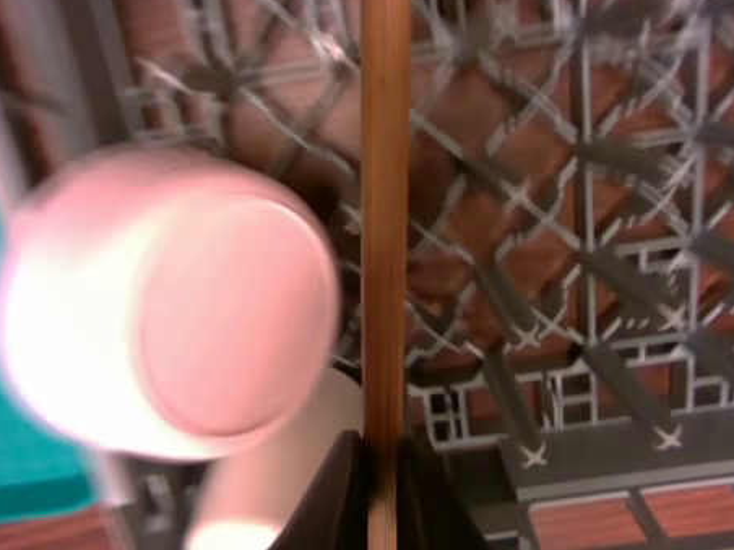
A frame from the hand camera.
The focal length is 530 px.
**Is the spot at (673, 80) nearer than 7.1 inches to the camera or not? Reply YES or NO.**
NO.

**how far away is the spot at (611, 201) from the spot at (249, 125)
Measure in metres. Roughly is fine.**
It comes to 0.18 metres.

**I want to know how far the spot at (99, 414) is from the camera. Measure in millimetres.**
Depth: 159 millimetres.

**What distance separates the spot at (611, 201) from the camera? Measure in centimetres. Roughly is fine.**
It's about 25 centimetres away.

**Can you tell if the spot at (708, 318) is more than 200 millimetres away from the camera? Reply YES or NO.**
YES.

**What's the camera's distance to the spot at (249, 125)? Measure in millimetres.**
I'd estimate 249 millimetres.

